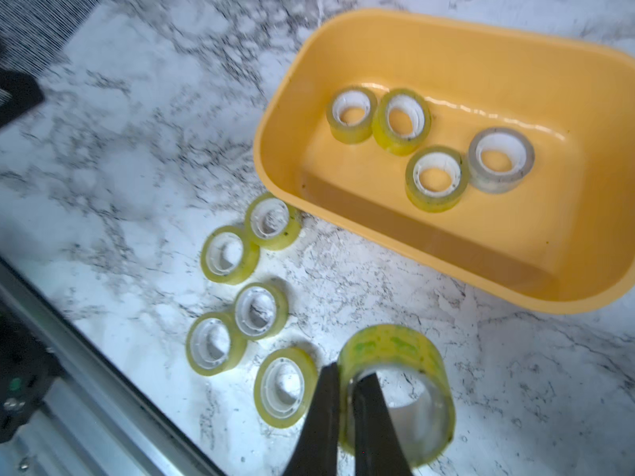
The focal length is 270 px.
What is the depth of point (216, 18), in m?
0.361
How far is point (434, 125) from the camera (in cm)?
24.6
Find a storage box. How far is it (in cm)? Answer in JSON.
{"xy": [489, 112], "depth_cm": 23.5}
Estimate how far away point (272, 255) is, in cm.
24.6
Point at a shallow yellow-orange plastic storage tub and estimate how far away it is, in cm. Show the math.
Position in the image: (618, 135)
Edge pixels: (428, 266), (512, 30)
Size in pixels = sqrt((512 - 428)^2 + (266 - 30)^2) = 251 px
Physical size: about 16.4 cm
Depth = focal length * physical size / size in pixels = 270 * 16.4 / 251 = 17.6 cm
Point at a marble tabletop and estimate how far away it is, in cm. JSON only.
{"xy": [553, 391], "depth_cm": 17.8}
